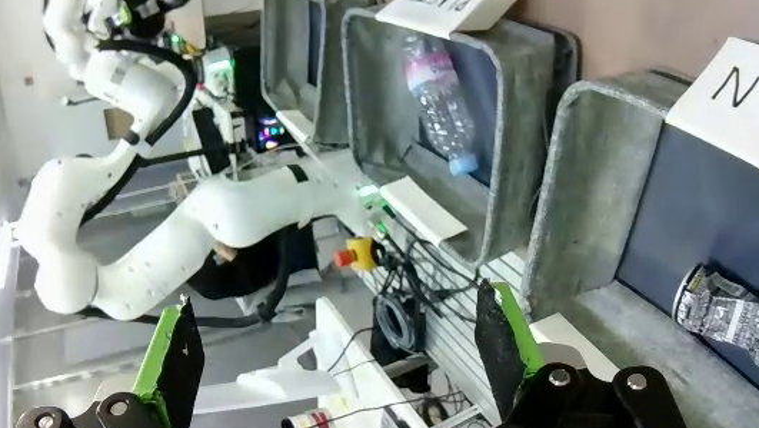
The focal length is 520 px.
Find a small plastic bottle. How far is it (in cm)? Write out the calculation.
Pixel: (432, 78)
Edges: (420, 112), (462, 96)
Size in the image = √((462 − 420)² + (112 − 96)²) = 45 px
Physical size ≈ 5.2 cm
Depth = focal length × physical size / size in the image = 520 × 5.2 / 45 = 60.1 cm
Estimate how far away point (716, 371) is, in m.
0.311
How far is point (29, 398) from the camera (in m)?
2.883
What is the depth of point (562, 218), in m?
0.399
